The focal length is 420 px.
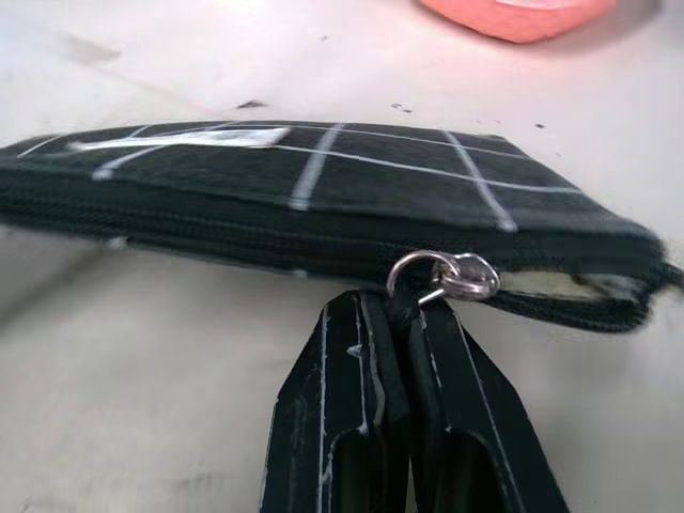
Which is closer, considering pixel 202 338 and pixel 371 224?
pixel 371 224

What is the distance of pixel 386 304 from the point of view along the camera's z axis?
0.268 feet

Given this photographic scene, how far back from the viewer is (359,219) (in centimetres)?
8.0

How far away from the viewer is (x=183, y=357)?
5.08 inches

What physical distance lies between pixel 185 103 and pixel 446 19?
0.596ft

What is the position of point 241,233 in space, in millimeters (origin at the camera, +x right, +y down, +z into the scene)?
(-18, -4, 80)

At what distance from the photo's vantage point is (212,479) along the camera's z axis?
0.359 ft

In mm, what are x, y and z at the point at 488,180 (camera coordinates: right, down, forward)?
(39, -20, 108)

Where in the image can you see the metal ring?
[444, 277]

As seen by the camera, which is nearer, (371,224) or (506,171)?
(371,224)

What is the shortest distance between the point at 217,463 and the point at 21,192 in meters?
0.080

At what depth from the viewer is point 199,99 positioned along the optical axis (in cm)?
23.4

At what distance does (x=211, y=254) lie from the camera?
0.084m

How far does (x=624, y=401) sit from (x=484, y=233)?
0.076 m

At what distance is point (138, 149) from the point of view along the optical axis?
9.9 cm

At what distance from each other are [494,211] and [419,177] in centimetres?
2.2

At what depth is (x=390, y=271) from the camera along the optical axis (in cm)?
8.3

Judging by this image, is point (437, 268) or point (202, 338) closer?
point (437, 268)
